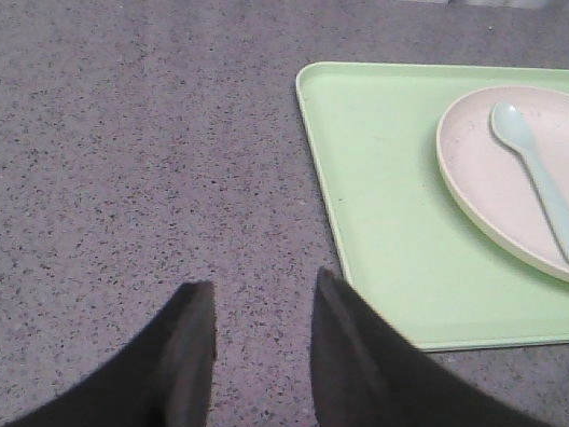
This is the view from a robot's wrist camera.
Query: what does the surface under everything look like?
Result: it's a dark, purplish-grey surface with lots of little speckles.
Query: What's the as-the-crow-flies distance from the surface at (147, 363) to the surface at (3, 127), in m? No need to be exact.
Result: It's about 0.35 meters.
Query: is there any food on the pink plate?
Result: no, there's no food on the part of it that's in view, just a utensil.
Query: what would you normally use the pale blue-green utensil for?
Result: it's a spoon, so you'd use it for eating or scooping food.
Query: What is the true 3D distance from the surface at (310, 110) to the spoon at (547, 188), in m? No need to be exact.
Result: Close to 0.19 meters.
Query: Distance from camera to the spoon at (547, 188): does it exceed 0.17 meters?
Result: yes
